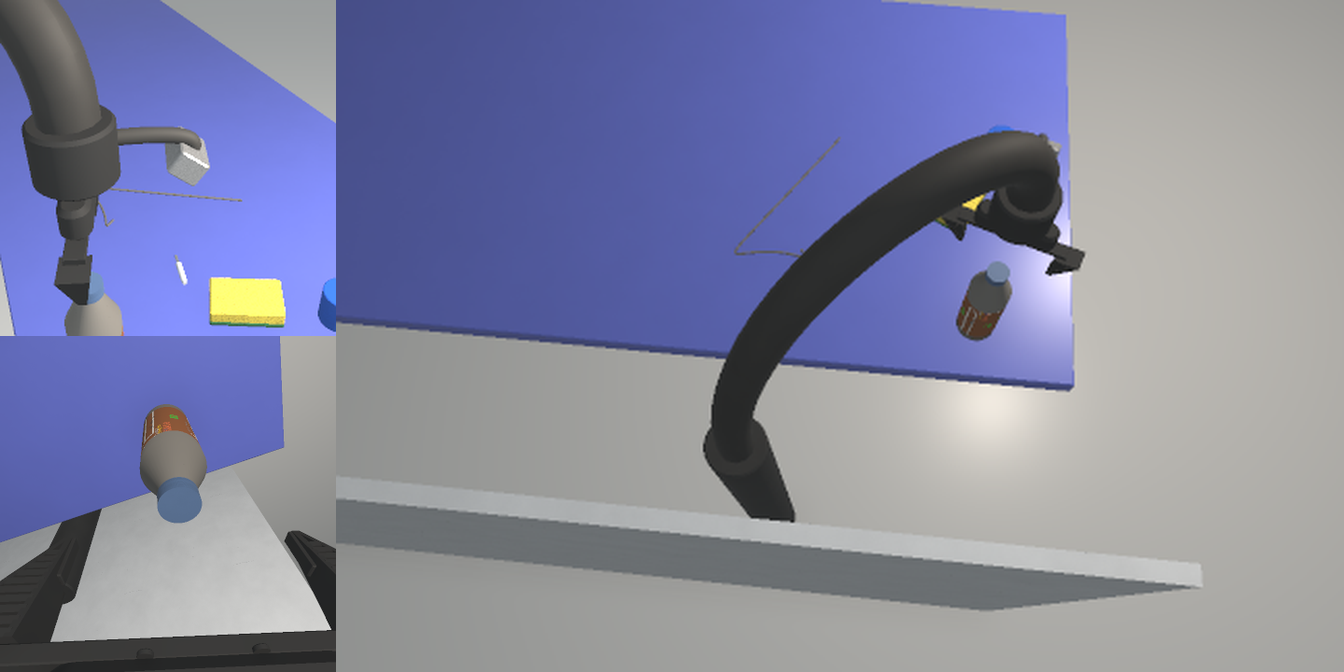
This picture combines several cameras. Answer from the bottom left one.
Seen from the wrist camera, the bottle is offset from the fingertips by 0.2 cm to the left.
From where the picture was taken, the bottle is about 16.0 cm away.
